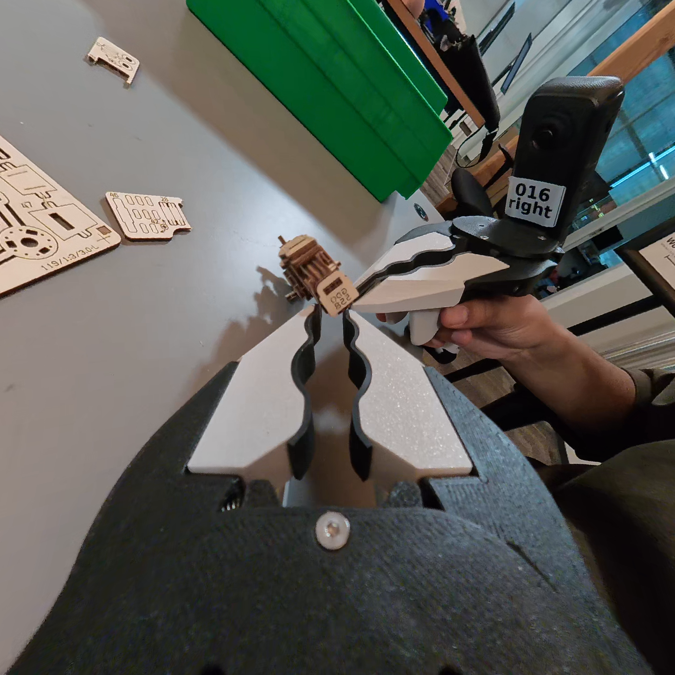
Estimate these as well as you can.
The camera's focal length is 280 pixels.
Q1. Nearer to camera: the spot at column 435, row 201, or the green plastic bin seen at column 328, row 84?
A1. green plastic bin seen at column 328, row 84

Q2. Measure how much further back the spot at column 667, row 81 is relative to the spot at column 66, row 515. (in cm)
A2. 369.9

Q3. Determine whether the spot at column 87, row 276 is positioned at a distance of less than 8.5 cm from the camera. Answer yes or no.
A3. No.

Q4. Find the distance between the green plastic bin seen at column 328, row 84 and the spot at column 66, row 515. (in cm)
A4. 37.1

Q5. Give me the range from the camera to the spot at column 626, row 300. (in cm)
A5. 223.4

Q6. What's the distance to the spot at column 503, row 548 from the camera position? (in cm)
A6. 4.8

